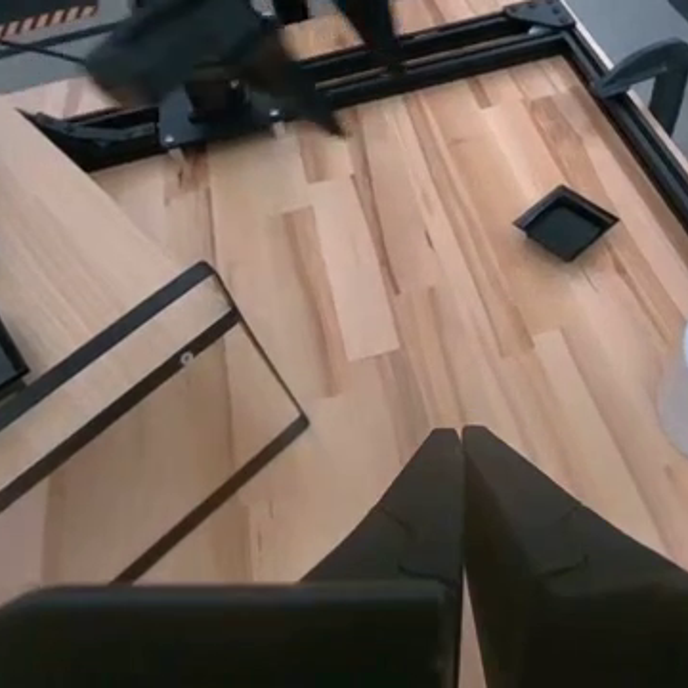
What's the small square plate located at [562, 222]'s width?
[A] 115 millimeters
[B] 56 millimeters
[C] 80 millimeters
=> B
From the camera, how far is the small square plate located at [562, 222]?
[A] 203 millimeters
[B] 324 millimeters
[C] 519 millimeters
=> C
